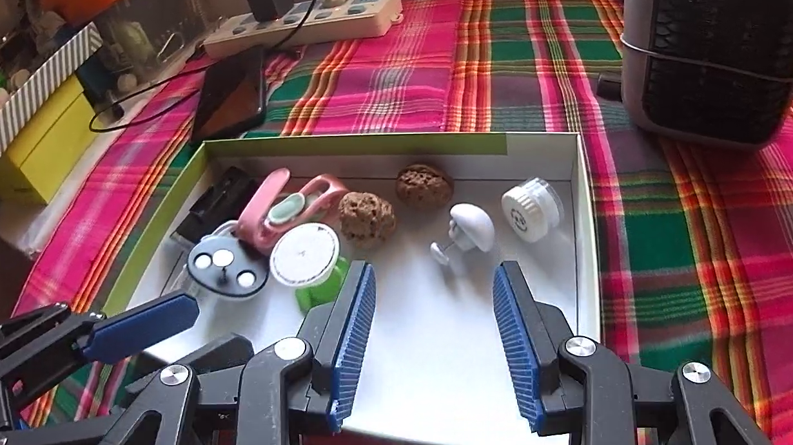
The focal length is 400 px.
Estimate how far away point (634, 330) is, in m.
0.148
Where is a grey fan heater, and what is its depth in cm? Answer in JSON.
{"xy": [716, 31], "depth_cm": 15.6}
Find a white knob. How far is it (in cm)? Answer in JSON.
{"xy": [468, 230], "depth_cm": 17.4}
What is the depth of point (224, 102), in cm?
32.9
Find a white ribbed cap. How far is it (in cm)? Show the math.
Position in the image: (528, 210)
Edge pixels: (518, 185), (548, 233)
Apparent size = √((548 - 518)² + (233 - 185)²) = 57 px
True size ≈ 2.6 cm
Distance = focal length · true size / apparent size = 400 · 2.6 / 57 = 18.2 cm
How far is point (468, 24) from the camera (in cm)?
37.0
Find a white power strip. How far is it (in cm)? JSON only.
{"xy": [314, 24], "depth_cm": 38.3}
